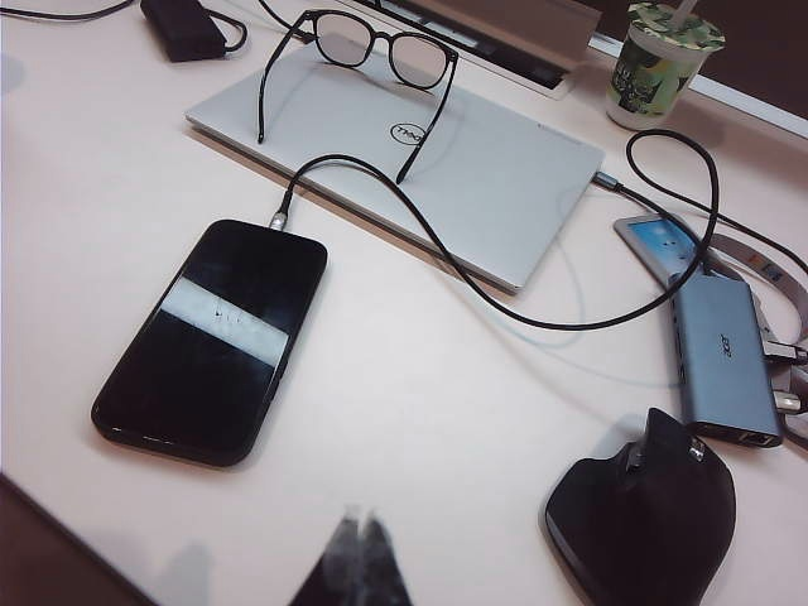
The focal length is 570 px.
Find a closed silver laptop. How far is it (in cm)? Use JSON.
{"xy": [404, 152], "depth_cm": 46.9}
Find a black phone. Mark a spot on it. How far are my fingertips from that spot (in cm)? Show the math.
Where the fingertips would meet: pixel (357, 524), depth ~ 9.6 cm
Black phone: pixel (208, 338), depth ~ 32.3 cm
Forward = object depth - fingertip depth = 32.3 - 9.6 = 22.7 cm
Right of the fingertips ~ -10.5 cm
Down from the fingertips ~ -1.6 cm
Total distance = sqrt(forward**2 + right**2 + down**2) = sqrt(22.7**2 + (-10.5)**2 + (-1.6)**2) = 25.1 cm
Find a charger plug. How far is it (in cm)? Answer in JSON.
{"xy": [278, 221], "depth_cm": 39.6}
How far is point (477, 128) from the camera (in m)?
0.509
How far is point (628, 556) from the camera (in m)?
0.262
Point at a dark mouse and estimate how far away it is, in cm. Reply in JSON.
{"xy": [644, 518], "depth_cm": 26.3}
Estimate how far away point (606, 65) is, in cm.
67.0
